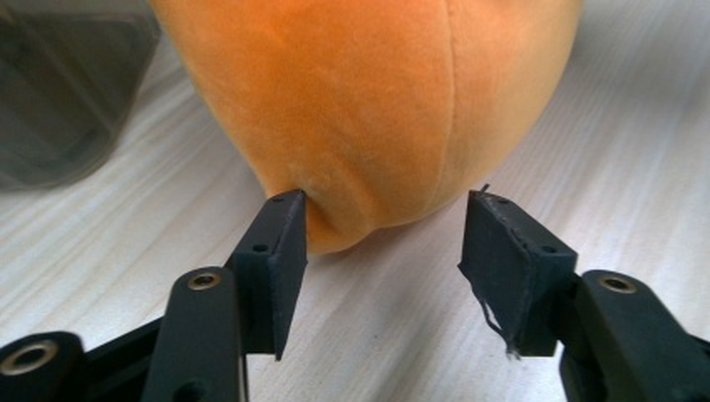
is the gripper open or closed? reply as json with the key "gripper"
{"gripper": "open"}
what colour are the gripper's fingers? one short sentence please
the gripper's fingers are black.
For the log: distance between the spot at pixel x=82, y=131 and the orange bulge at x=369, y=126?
0.123m
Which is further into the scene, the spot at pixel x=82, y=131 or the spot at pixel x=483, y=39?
The spot at pixel x=82, y=131
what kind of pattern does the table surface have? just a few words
pale streaky wood grain
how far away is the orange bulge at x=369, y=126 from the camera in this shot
0.092m
